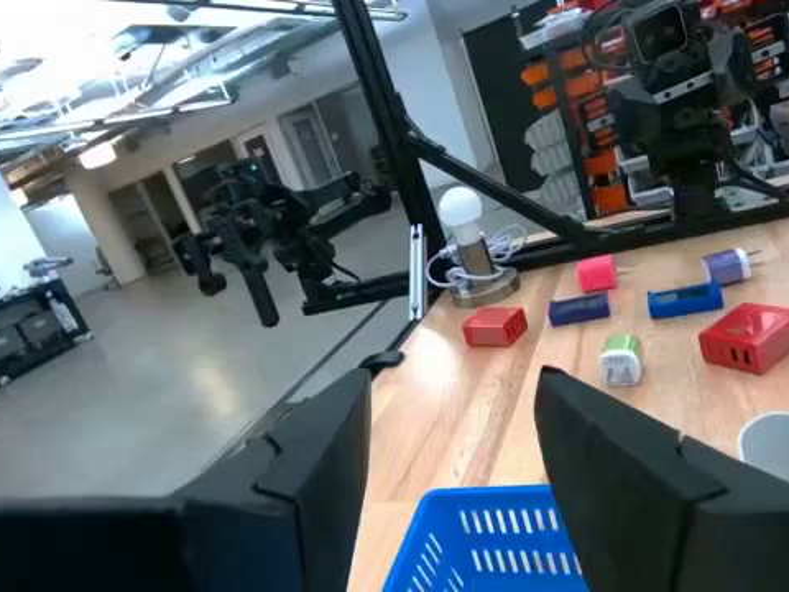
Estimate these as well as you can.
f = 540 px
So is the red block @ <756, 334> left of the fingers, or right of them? right
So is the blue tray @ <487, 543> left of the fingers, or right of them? right
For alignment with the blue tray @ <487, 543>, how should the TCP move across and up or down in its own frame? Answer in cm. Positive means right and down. [3.6, 16.9]
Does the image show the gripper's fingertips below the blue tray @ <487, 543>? no
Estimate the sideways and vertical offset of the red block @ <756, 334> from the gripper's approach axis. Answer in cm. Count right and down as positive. [24.5, 10.1]
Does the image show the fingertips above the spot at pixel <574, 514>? yes
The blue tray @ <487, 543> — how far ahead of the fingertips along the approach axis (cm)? 12.8
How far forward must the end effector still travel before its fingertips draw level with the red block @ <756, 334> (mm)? 252
